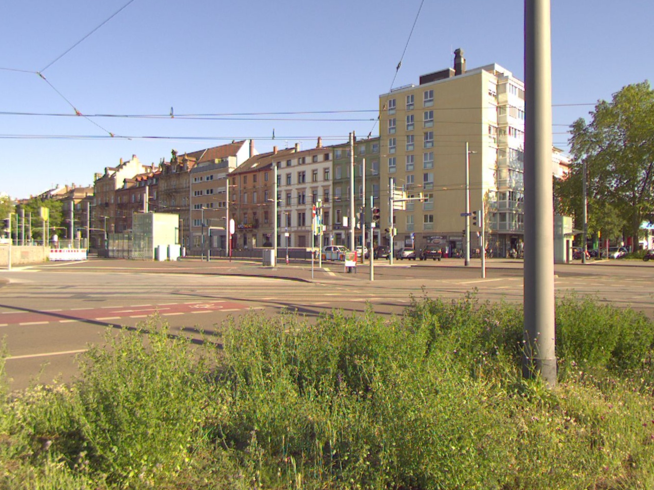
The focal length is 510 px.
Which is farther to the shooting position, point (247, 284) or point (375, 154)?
point (375, 154)

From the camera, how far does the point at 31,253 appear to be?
3922 centimetres

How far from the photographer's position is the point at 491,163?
221ft

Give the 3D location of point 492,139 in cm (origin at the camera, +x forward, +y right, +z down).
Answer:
(6786, 2175, -1338)

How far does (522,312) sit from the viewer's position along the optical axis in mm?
5158

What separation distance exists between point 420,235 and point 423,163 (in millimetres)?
9299

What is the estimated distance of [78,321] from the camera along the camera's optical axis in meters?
9.33

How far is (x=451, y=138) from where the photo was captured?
6682 centimetres

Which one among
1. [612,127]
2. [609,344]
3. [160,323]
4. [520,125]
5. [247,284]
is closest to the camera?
[520,125]

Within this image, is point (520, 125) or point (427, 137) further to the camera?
point (427, 137)

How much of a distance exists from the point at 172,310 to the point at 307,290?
572 centimetres

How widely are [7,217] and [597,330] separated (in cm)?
3455

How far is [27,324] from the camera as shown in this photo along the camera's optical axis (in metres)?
8.87

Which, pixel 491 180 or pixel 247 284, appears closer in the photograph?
pixel 247 284

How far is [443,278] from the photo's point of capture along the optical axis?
2176cm

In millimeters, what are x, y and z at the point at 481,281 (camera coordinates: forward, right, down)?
(20212, 6045, 1363)

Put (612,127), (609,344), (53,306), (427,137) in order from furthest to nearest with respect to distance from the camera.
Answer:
(427,137), (612,127), (53,306), (609,344)

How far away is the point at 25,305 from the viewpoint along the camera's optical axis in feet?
37.0

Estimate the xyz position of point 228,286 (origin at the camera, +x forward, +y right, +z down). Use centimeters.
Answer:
(1693, -334, 136)

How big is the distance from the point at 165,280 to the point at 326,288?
6.80 metres

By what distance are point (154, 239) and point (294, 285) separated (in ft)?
102

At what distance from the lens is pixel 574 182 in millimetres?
63898

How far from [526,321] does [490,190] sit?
2609 inches
